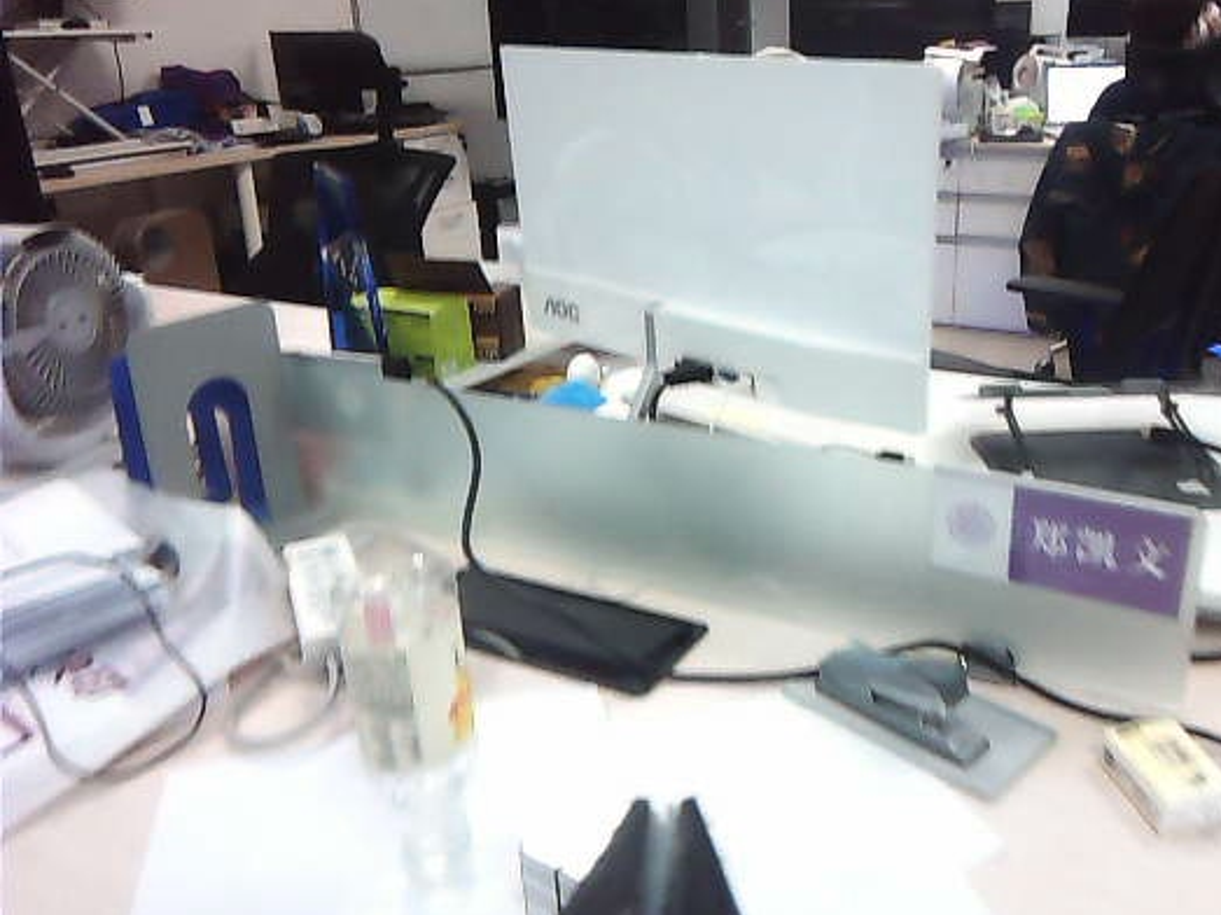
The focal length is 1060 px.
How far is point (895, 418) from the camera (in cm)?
94.3
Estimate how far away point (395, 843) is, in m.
0.670
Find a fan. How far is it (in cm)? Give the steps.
Pixel: (71, 309)
Endpoints: (72, 229), (72, 456)
Size in the image = 456 - 229 = 227 px
Real size ≈ 23.2 cm
Depth = focal length × real size / size in the image = 1060 × 23.2 / 227 = 108.3 cm
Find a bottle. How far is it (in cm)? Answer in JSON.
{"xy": [402, 647], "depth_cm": 56.7}
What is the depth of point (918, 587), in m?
0.837
